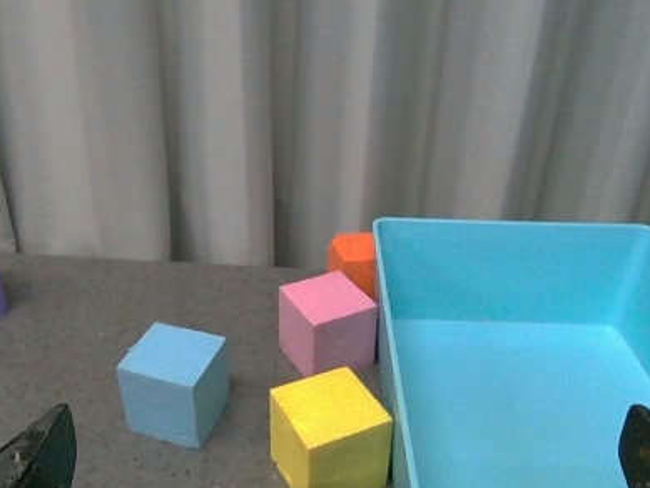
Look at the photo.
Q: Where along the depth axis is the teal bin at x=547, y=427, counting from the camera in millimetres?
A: 504 mm
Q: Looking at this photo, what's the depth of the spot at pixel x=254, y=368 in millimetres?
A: 554 mm
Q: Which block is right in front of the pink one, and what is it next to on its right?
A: The yellow block is in front of the pink one, next to the blue bin.
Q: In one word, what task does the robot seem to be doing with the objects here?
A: Sorting
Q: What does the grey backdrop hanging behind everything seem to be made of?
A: Draped fabric
